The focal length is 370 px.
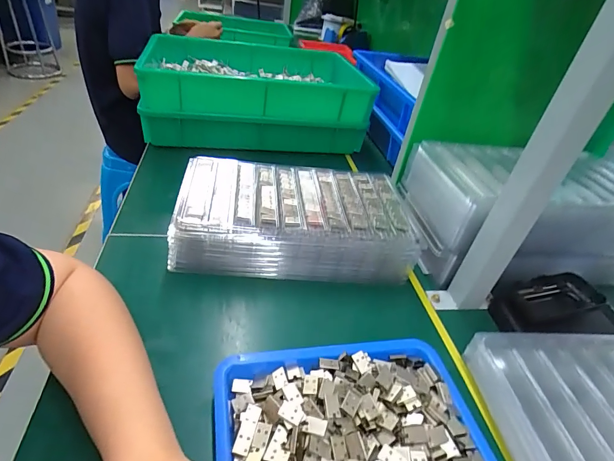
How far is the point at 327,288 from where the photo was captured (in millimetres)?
467

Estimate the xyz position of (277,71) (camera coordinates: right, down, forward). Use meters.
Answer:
(-0.074, -0.398, 0.910)

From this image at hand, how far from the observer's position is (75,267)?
31.9cm

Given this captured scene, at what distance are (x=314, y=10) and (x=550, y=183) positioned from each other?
1.84m

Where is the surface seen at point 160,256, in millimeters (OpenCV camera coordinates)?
(-187, 33, 462)

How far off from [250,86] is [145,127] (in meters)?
0.20

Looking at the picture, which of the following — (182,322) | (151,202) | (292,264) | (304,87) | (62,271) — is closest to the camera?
(62,271)

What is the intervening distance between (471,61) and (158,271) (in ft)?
1.66

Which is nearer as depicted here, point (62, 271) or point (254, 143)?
point (62, 271)

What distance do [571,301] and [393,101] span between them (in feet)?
1.73

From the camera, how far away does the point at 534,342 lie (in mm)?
387

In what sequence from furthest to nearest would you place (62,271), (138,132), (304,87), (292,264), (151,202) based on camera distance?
(138,132), (304,87), (151,202), (292,264), (62,271)

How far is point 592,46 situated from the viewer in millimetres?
291

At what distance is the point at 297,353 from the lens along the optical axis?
0.35 m

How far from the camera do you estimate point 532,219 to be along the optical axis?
1.253 ft

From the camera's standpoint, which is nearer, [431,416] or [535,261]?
[431,416]

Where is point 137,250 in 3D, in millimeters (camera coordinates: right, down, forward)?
(-221, 25, 472)

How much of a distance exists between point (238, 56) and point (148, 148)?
13.01 inches

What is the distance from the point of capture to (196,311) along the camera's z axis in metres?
0.41

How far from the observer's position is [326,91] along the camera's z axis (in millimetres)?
671

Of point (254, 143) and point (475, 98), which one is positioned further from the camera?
point (254, 143)

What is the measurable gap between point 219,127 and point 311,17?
156.9 centimetres

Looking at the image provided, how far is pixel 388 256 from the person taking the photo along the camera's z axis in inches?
17.85
